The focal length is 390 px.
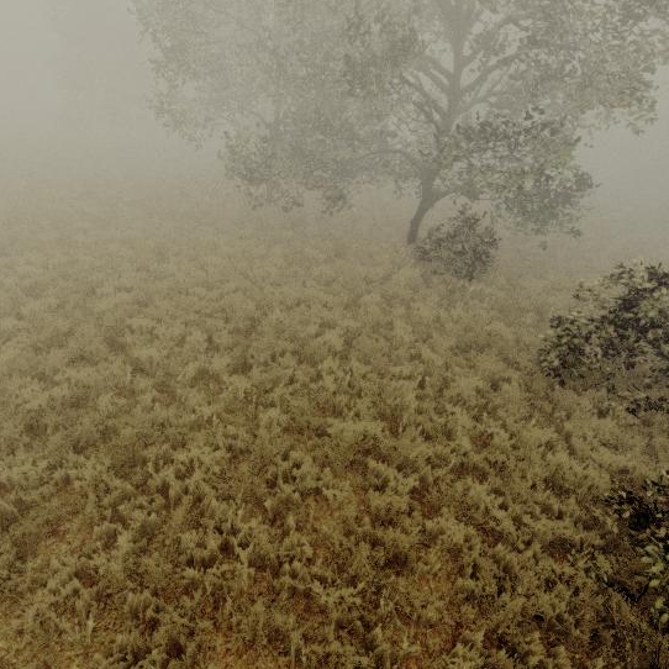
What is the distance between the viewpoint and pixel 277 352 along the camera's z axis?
8765 mm

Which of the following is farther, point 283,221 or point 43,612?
point 283,221

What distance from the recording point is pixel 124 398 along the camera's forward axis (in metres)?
7.10

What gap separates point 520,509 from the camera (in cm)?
582

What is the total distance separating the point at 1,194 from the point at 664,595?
23.6m

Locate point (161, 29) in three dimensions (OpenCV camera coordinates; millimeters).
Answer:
(-6408, -11271, 13728)

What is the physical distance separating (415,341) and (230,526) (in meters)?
6.50

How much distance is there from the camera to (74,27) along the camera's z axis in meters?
32.0

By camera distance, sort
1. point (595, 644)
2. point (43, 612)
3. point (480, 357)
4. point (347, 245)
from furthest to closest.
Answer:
point (347, 245)
point (480, 357)
point (595, 644)
point (43, 612)

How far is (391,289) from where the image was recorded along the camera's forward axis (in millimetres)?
11859

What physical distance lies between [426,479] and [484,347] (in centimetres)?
542

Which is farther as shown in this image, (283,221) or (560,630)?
(283,221)

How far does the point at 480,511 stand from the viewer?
5596 mm

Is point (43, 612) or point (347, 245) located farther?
point (347, 245)

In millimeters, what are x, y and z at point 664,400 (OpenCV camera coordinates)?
(6291, 1241, 7989)

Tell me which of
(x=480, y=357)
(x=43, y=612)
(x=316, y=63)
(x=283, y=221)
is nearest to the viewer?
(x=43, y=612)

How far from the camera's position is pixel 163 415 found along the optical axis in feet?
21.2

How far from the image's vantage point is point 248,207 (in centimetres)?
1881

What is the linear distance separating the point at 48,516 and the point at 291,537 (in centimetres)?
297

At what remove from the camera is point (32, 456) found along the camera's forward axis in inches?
215

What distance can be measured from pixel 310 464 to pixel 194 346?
383 cm

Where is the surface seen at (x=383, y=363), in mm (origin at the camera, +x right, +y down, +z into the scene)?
(1023, 605, 8591)
